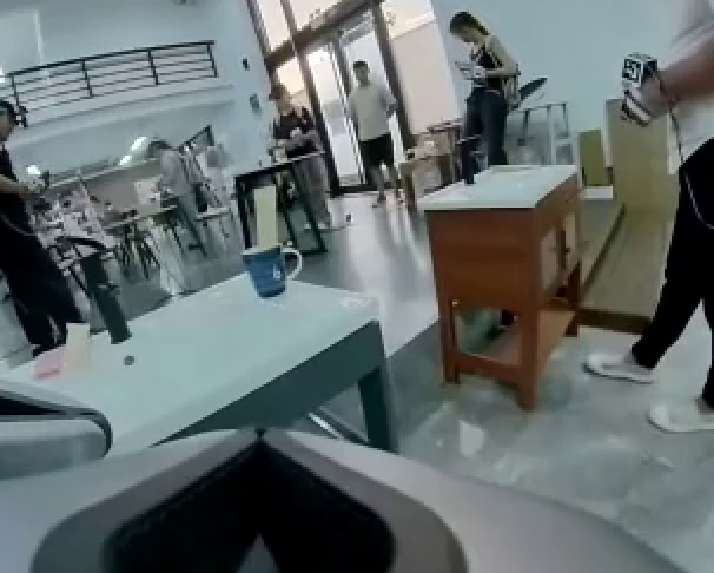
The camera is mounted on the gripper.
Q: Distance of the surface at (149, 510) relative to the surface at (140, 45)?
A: 734.4 cm
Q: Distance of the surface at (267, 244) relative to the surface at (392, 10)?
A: 452.7 cm
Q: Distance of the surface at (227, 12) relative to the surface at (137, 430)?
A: 719.7 cm
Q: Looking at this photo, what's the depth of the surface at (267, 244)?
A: 66.1 cm
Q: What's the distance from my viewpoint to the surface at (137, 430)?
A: 33.2 cm
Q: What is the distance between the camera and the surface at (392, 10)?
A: 372.8 cm
